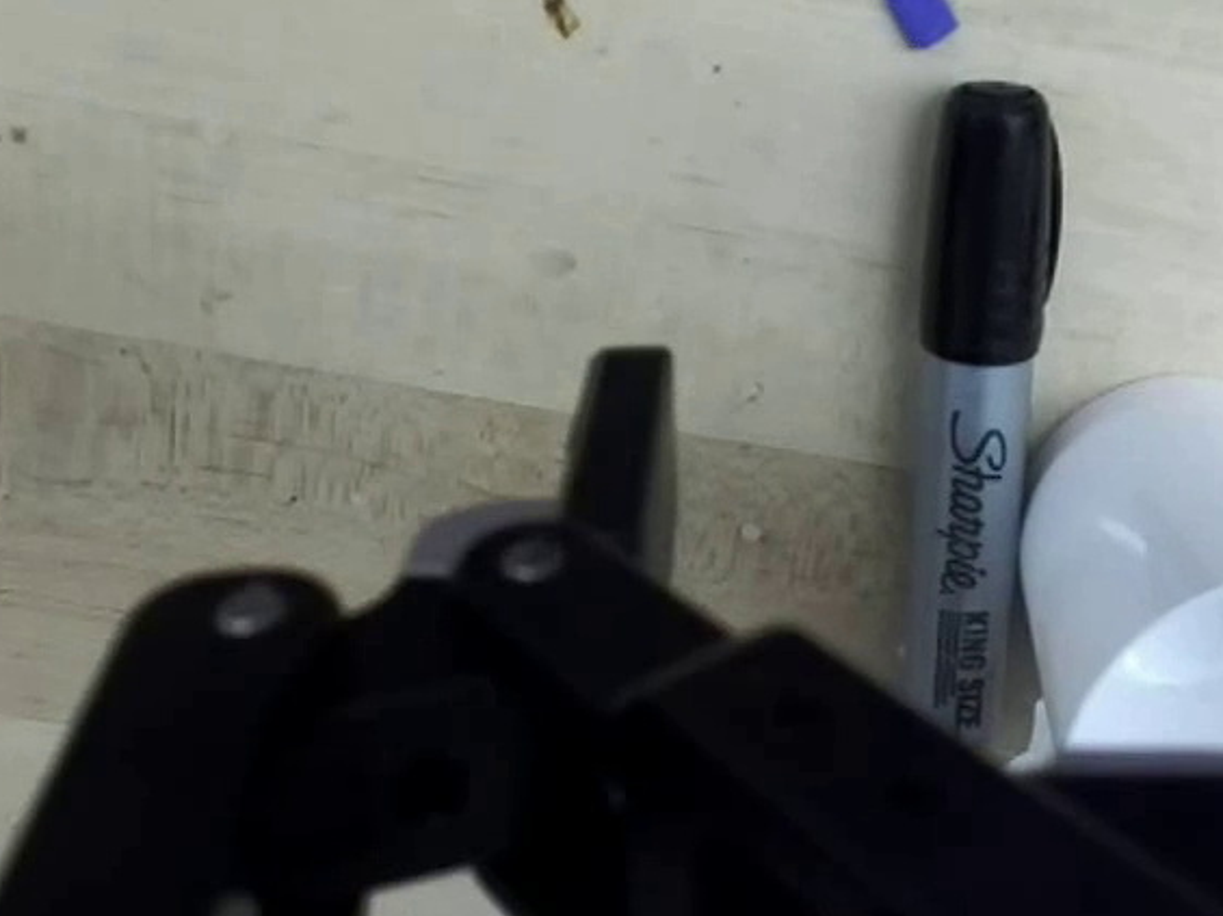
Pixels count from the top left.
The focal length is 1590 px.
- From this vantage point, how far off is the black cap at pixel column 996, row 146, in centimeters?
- Its depth is about 28.0 cm.
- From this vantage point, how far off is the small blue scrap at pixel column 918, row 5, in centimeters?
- Its depth is about 29.0 cm.
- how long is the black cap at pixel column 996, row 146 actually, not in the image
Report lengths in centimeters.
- My estimate is 5.1 cm.
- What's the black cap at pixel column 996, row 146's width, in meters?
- My estimate is 0.023 m.
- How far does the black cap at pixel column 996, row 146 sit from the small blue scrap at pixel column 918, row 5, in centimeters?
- I'd say 3.1 cm.
